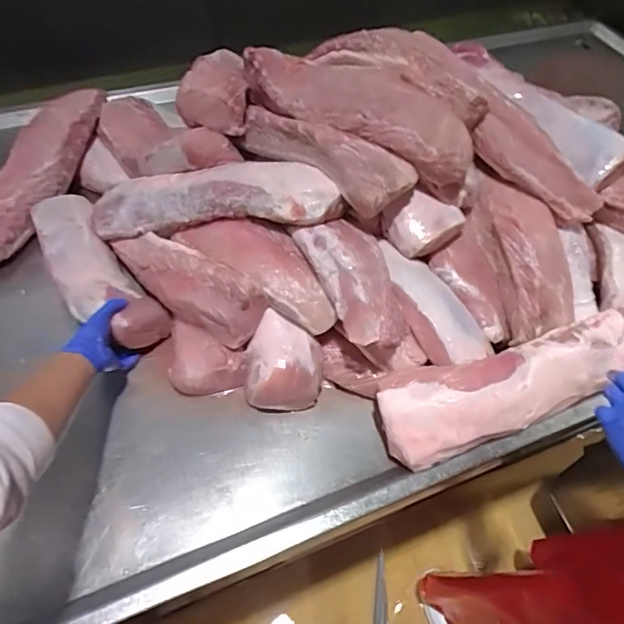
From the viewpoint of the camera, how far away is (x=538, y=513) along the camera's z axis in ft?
4.569

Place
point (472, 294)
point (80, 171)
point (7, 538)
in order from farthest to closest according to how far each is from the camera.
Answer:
point (80, 171), point (472, 294), point (7, 538)

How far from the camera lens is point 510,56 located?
4.839 feet

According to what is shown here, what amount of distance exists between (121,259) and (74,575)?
1.743 ft

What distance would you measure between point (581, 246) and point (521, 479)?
89.3 cm

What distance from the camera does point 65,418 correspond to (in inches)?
27.96

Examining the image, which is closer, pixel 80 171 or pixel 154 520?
pixel 154 520

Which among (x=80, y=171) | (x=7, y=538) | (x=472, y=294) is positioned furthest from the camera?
(x=80, y=171)

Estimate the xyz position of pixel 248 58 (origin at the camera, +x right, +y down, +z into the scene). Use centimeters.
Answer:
(-12.4, -49.2, 93.6)

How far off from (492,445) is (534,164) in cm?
48.4

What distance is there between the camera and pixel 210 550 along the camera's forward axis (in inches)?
25.55

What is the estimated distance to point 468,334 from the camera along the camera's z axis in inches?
29.90

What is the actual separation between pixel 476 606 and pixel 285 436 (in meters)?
0.597

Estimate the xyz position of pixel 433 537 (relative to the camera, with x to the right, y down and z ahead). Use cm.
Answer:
(35.6, 65.7, 141.0)

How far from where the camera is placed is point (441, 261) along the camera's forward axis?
2.757ft

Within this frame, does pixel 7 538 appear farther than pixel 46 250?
No

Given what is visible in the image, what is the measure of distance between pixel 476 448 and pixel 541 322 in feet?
0.766

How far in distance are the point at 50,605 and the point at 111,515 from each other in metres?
0.121

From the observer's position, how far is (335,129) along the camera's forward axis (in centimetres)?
80.4

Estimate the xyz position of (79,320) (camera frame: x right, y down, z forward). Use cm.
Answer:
(-39.0, 1.4, 81.0)

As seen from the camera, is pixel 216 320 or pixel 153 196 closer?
pixel 216 320

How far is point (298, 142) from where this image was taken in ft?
2.744

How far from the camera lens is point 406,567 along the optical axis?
137.5cm
